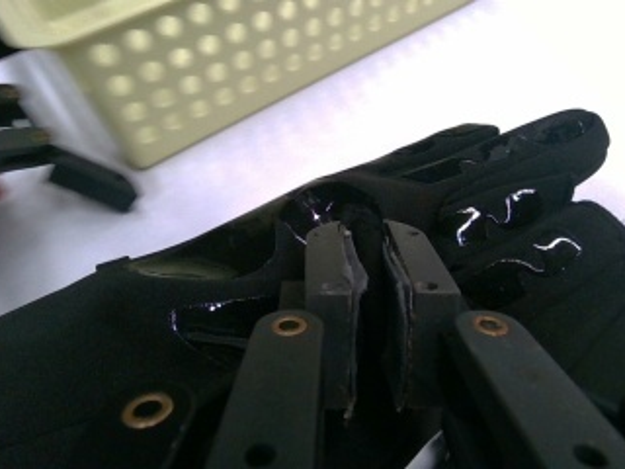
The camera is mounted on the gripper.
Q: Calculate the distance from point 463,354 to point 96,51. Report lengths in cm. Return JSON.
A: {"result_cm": 19.0}
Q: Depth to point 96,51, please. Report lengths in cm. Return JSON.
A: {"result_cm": 18.2}
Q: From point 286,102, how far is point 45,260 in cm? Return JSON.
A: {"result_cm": 15.4}
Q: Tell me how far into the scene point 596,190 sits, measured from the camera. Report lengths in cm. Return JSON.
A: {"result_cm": 20.7}
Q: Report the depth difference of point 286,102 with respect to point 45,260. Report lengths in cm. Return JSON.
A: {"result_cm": 4.7}
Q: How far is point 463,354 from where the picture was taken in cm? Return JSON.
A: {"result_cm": 6.6}
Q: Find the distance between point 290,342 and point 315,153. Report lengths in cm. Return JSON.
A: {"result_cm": 17.6}
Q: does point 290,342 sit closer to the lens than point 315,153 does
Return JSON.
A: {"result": true}
